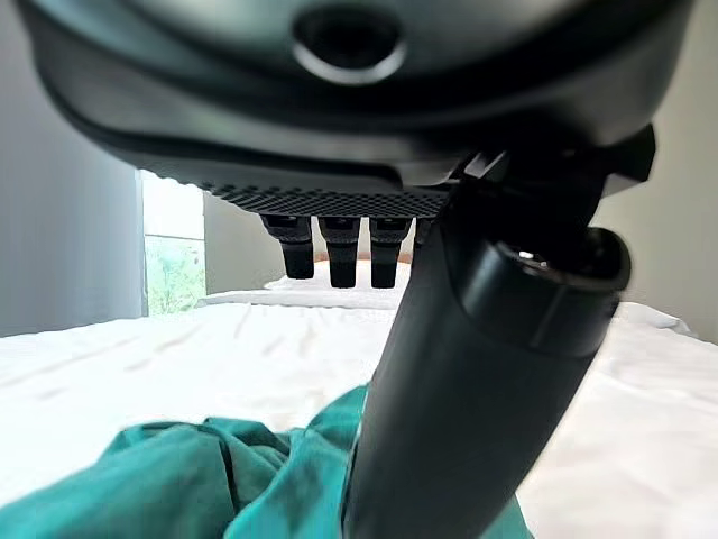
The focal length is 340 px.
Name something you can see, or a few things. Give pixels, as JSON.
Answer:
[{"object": "teal cloth", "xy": [224, 483]}]

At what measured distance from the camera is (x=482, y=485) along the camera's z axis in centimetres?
7.3

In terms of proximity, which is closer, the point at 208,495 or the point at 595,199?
the point at 595,199

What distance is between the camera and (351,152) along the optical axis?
5.9 centimetres

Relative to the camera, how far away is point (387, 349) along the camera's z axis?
78 millimetres

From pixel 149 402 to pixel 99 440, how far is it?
0.08 metres

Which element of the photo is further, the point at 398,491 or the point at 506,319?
the point at 398,491

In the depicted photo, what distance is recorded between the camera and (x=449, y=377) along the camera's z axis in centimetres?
6.6

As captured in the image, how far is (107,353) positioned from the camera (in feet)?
1.79

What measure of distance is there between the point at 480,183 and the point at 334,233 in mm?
86

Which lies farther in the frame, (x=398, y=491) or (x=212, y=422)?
(x=212, y=422)

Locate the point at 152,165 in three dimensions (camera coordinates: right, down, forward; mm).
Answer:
(-40, -21, 62)

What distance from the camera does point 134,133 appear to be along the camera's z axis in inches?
2.14

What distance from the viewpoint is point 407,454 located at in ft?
0.25

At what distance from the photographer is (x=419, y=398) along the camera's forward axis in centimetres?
7.1

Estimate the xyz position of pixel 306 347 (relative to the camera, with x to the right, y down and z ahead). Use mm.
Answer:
(-113, 106, 561)
